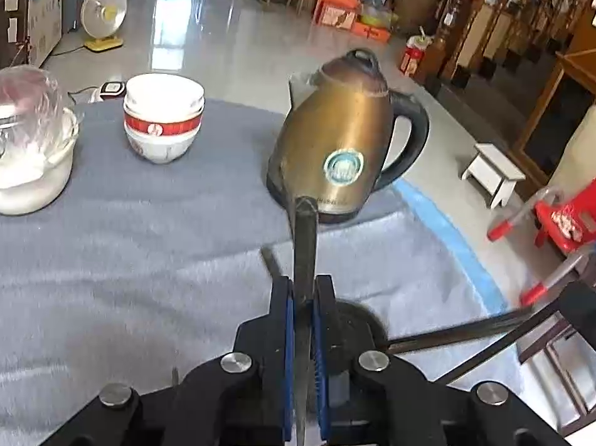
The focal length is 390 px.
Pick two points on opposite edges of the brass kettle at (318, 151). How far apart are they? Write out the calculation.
Physical size ≈ 21.7 cm
Opposite edges: (272, 195), (388, 86)
Apparent size = √((388 − 272)² + (195 − 86)²) = 159 px
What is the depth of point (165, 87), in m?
0.502
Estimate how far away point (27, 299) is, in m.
0.322
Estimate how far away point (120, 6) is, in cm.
211.6
